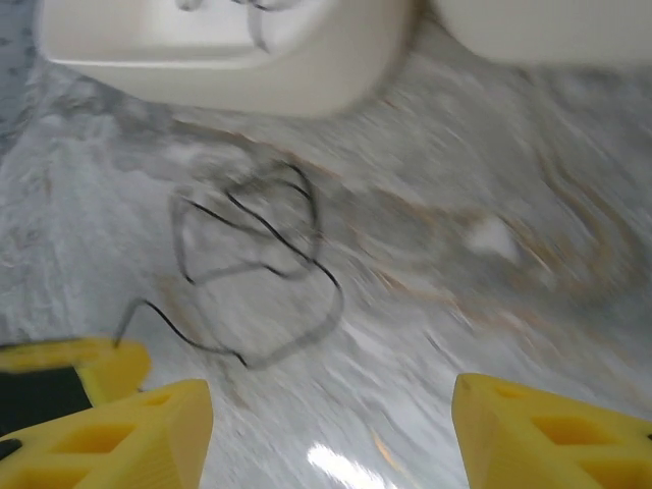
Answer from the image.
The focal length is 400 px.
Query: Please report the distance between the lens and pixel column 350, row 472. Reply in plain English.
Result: Close to 19.5 centimeters.
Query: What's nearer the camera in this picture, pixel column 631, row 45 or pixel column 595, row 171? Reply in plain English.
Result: Pixel column 631, row 45.
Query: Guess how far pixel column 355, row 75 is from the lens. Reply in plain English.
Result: Close to 19.6 centimeters.
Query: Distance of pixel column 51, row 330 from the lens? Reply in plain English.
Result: Maybe 34.1 centimeters.
